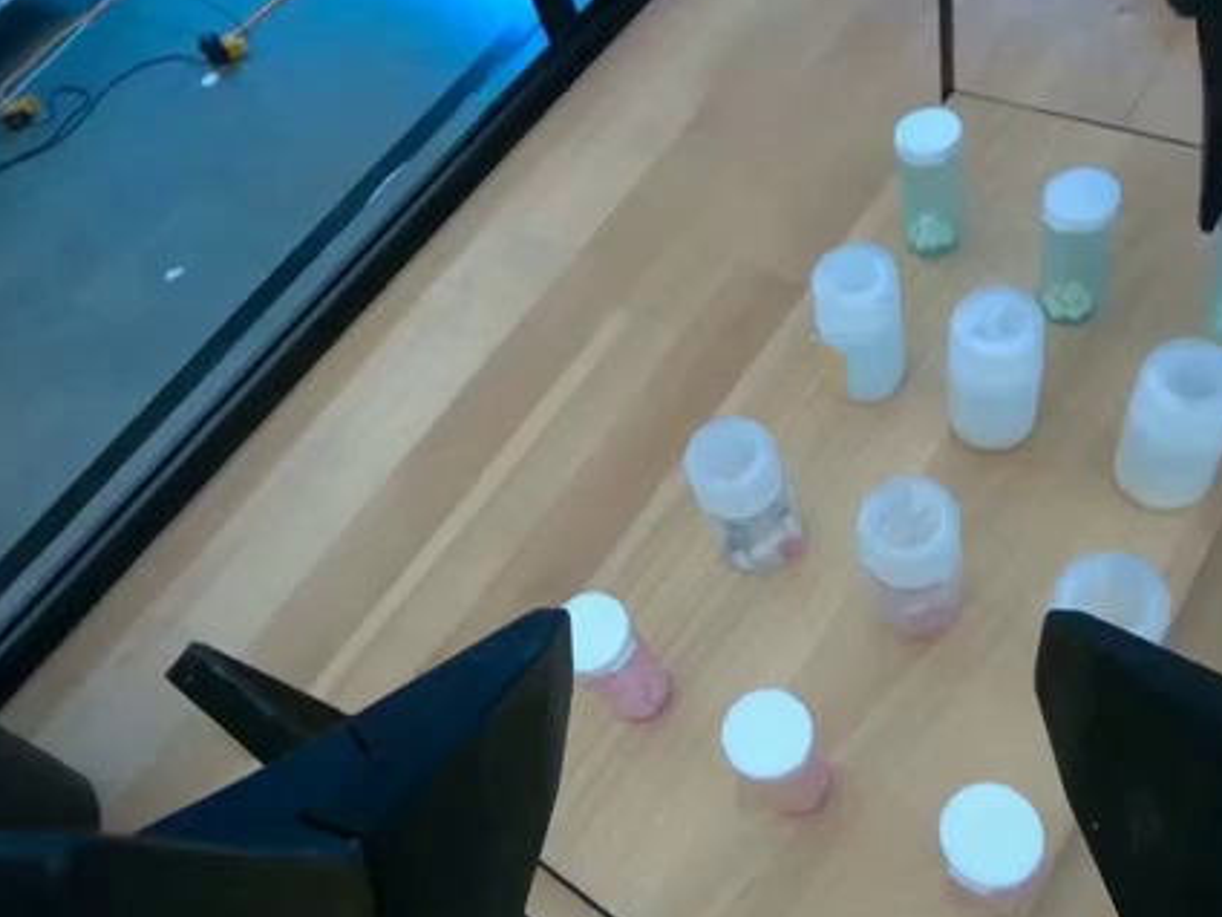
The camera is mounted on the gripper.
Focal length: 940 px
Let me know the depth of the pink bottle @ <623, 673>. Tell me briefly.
That's 30 centimeters.
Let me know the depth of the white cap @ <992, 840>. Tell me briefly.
That's 24 centimeters.
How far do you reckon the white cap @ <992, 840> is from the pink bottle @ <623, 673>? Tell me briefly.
Approximately 12 centimeters.
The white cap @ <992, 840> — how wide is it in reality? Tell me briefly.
Something like 3 centimeters.
